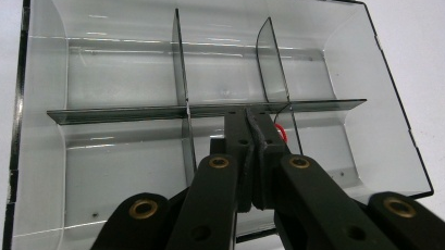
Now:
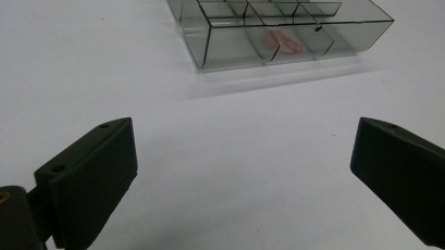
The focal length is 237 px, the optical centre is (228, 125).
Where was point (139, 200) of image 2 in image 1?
out of view
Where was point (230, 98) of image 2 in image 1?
out of view
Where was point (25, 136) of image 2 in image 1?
out of view
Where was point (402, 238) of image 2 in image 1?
out of view
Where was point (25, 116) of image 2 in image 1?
out of view
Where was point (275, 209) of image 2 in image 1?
out of view
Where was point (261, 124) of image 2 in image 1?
out of view
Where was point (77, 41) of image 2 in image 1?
out of view
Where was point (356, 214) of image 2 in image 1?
out of view
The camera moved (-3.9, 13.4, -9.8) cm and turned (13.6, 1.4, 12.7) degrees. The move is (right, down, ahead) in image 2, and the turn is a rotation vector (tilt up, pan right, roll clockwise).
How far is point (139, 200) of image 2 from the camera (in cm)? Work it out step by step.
In image 1: out of view, so can't triangulate
Estimated depth ≈ 12.6 cm
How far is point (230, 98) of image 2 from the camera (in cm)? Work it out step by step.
In image 1: out of view, so can't triangulate
Estimated depth ≈ 17.8 cm
